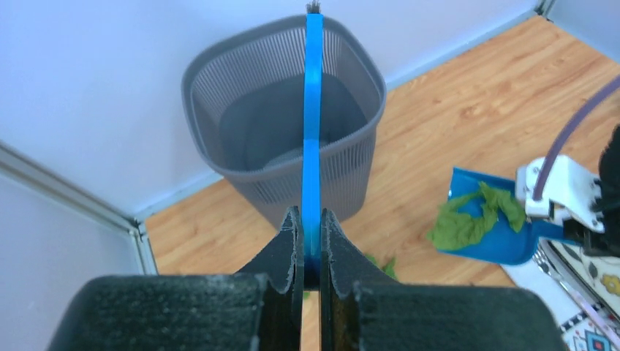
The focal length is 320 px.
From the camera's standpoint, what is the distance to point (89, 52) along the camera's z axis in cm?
42.0

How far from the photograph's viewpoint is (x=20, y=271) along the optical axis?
0.406m

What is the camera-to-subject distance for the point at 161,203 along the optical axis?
69.6 cm

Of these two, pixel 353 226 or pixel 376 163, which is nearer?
pixel 353 226

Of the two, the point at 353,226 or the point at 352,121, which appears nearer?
the point at 352,121

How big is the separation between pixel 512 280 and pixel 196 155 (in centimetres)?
63.5

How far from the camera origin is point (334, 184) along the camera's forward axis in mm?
444

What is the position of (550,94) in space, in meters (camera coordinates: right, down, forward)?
(0.528, -0.188, 0.701)

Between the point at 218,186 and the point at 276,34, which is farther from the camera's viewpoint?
the point at 218,186

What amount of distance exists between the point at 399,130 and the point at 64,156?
636mm

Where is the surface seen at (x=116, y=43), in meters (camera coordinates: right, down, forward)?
(-0.273, -0.185, 0.428)

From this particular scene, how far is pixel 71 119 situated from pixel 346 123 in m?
0.443

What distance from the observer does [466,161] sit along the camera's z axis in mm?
650

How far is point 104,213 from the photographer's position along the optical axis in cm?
62.6

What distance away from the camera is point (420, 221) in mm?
603

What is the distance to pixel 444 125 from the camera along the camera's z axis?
2.289 feet

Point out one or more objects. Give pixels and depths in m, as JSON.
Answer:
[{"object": "blue brush", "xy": [312, 110], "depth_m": 0.135}]

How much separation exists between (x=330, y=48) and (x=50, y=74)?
38.9cm
